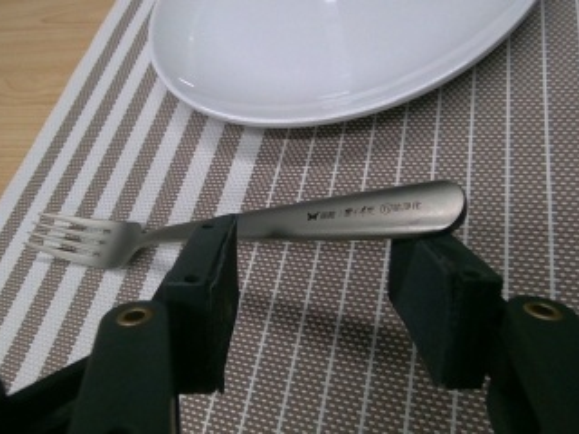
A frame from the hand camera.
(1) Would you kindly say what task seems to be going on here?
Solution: Picking up or placing tableware
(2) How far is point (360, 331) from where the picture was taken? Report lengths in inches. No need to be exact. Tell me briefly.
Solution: Around 5 inches.
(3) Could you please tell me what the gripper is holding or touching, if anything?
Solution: The gripper's jaws are at the handle of a metal fork.
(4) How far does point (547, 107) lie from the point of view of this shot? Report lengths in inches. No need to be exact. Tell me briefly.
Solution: About 6 inches.
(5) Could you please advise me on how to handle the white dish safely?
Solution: Hold it steadily by the rim and set it down gently, as it could chip or break if dropped.
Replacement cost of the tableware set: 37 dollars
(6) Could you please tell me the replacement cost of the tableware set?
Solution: The replacement cost of the tableware set is 37 dollars.
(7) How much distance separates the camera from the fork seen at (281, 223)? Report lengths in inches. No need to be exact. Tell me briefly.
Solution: About 4 inches.
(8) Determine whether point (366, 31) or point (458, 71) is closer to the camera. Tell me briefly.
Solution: Point (458, 71), by the look of it.
